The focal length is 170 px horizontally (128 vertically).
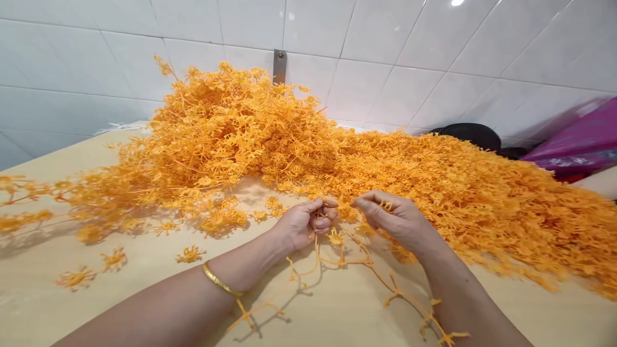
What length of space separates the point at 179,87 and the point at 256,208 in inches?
13.34

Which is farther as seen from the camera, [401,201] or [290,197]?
[290,197]

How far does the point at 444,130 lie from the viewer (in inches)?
22.31

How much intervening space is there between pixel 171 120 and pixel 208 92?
0.114 metres

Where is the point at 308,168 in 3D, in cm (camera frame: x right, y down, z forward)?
(0.0, -1.6, 38.7)

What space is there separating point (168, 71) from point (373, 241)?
23.86 inches

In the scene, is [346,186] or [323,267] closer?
[323,267]

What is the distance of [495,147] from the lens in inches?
22.66

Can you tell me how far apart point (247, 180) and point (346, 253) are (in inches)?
10.05

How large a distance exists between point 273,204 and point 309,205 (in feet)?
0.275

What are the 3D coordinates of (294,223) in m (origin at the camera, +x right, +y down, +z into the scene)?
(-0.019, 0.089, 0.228)

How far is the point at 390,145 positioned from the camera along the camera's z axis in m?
0.481

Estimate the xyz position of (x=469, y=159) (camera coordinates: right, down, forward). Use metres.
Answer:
(0.336, -0.040, 0.382)

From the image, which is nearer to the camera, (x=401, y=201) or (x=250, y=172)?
(x=401, y=201)

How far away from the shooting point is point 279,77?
0.457 metres

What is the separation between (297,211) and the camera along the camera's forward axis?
0.784ft

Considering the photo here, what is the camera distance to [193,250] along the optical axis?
219 millimetres

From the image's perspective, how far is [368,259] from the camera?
261 millimetres

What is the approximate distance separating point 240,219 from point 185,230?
0.276 feet

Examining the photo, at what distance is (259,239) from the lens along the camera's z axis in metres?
0.212

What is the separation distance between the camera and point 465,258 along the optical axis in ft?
0.983
